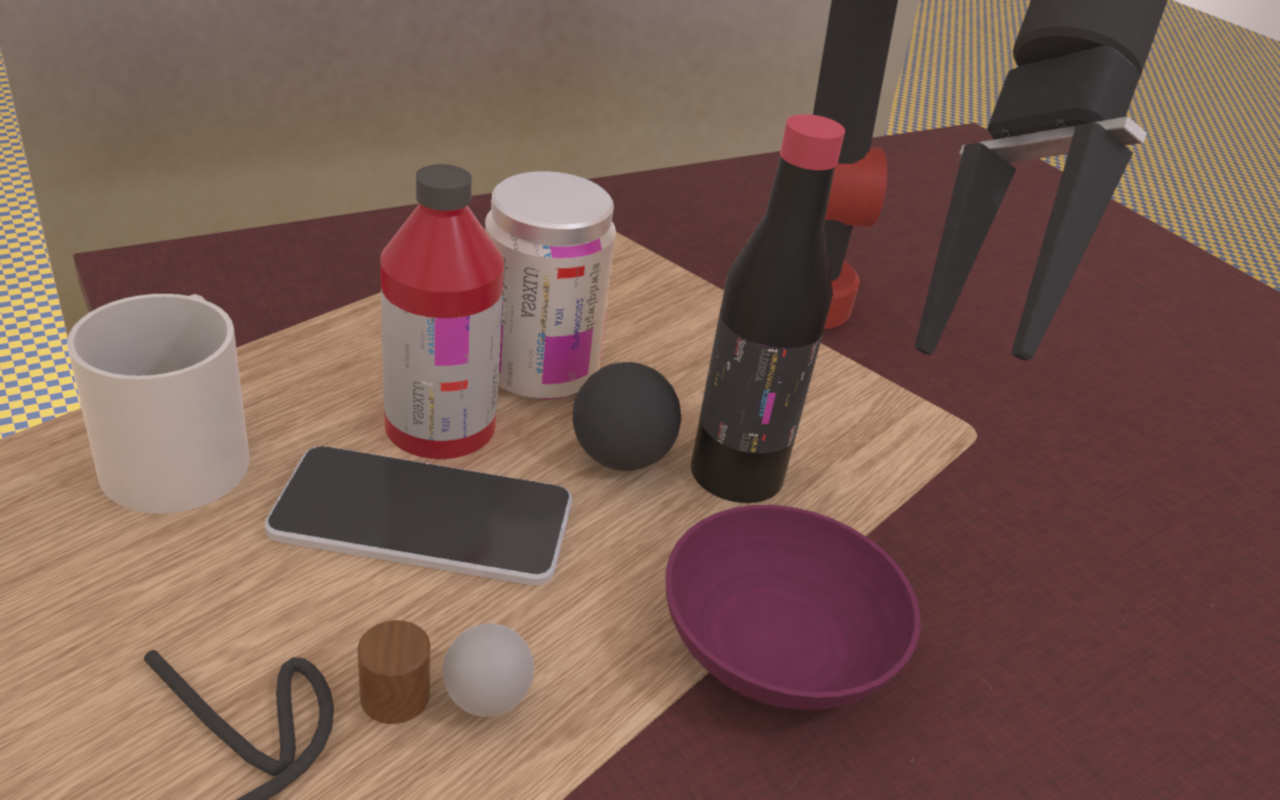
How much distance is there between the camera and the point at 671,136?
1209mm

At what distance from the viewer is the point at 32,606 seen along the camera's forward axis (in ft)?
1.765

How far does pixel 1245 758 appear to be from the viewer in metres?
0.554

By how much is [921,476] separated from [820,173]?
0.799 feet

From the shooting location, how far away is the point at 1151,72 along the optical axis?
3.927 m

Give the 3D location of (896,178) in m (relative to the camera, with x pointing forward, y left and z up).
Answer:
(1.088, -0.257, 0.222)

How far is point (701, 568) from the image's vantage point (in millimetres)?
588

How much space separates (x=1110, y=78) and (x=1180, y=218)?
2.711 metres

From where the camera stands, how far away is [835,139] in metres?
0.542

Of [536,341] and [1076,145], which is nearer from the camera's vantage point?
[1076,145]

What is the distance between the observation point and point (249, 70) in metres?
0.931

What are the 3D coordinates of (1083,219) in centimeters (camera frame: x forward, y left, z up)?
(50.0, -20.4, 8.3)

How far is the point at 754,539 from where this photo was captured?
606 millimetres

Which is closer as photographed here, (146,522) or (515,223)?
(146,522)

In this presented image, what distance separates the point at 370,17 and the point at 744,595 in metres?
0.646

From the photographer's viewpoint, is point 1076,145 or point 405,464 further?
point 405,464

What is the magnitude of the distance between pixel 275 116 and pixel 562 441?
1.568 feet
